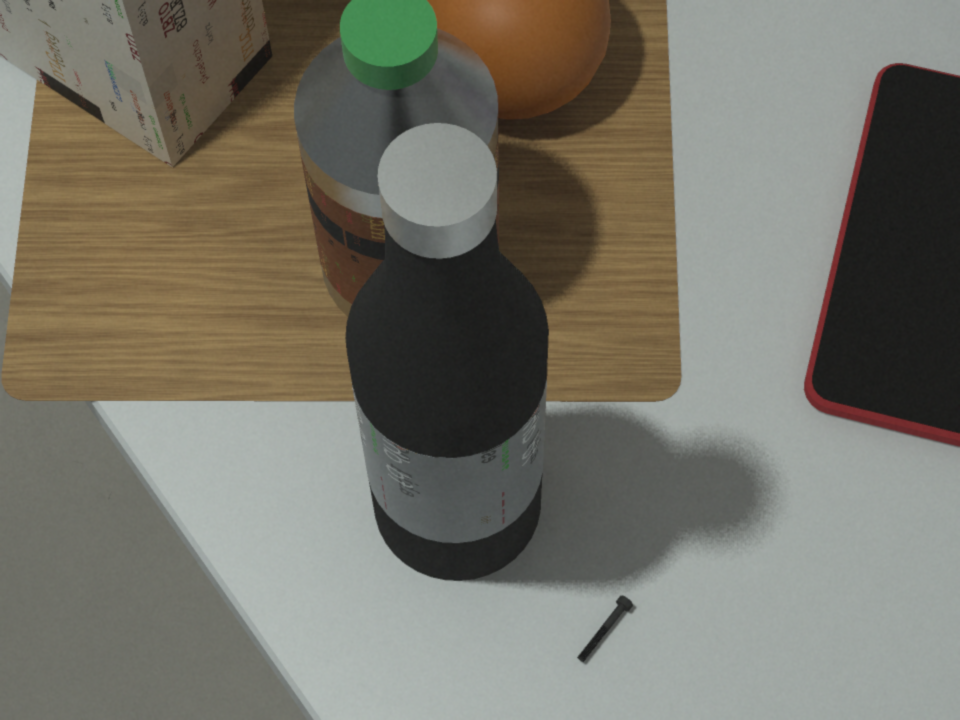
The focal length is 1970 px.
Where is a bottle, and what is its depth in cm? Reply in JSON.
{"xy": [448, 365], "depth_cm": 55.0}
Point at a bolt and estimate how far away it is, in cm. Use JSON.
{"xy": [606, 626], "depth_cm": 68.1}
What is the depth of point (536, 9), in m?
0.716
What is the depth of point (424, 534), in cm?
65.4
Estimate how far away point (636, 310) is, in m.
0.736
